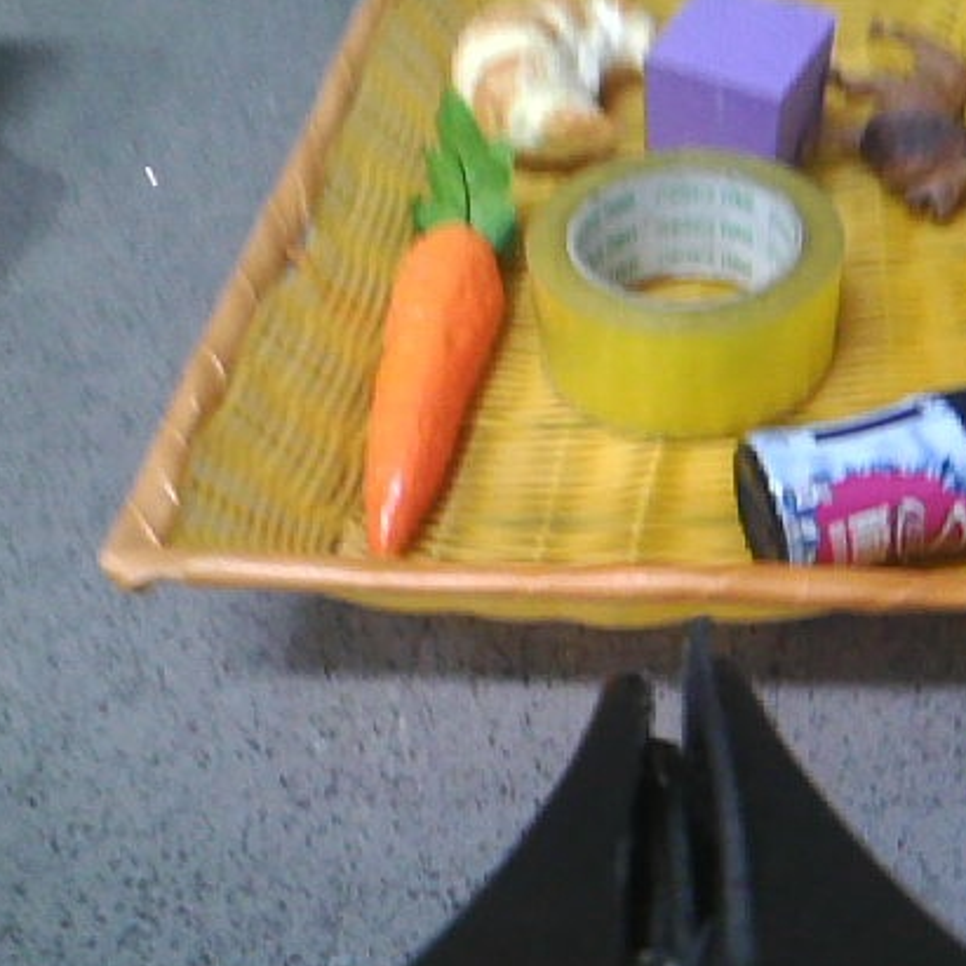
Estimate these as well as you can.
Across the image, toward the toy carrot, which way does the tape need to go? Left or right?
left
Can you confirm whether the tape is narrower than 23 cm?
Yep.
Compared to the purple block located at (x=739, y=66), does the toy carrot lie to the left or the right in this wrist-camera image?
left
